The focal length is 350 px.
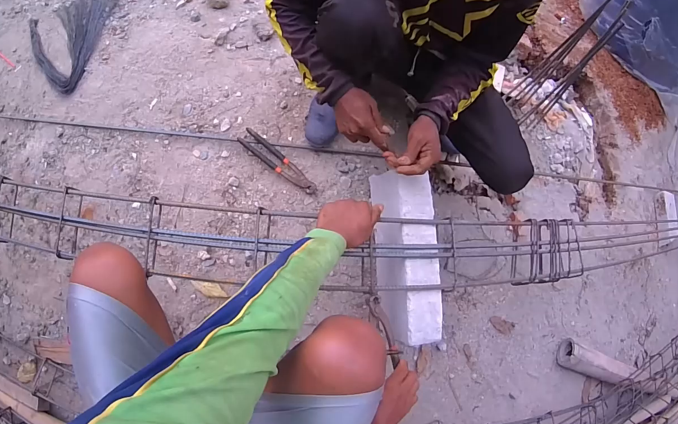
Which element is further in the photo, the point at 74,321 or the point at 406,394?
the point at 406,394

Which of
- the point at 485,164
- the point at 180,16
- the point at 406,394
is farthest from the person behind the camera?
the point at 180,16

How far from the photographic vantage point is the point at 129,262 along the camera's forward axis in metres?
0.373

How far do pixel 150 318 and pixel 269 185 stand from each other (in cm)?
49.6

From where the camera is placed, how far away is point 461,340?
32.38 inches

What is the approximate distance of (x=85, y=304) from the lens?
1.081 feet

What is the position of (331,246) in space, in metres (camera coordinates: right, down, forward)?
(-0.011, 0.049, 0.496)

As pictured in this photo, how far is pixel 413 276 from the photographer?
63.5 centimetres

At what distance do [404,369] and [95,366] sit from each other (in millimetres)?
490

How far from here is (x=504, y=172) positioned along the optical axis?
674 millimetres

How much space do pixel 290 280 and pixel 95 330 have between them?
257 millimetres

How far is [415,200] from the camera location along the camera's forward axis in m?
0.665

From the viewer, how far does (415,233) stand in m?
0.660

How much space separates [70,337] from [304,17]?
2.169ft

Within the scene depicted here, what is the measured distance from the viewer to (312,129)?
0.865 m

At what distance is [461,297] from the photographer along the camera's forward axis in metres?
0.844

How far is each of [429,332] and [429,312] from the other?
1.56 inches

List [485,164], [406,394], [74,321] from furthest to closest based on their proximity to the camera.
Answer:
1. [485,164]
2. [406,394]
3. [74,321]

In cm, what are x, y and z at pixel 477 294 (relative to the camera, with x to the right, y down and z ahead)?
(37.4, 22.7, 85.9)

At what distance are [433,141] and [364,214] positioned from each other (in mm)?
180

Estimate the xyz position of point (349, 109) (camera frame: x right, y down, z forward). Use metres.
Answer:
(0.021, -0.187, 0.614)

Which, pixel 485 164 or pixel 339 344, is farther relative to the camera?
pixel 485 164

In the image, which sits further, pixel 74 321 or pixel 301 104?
pixel 301 104
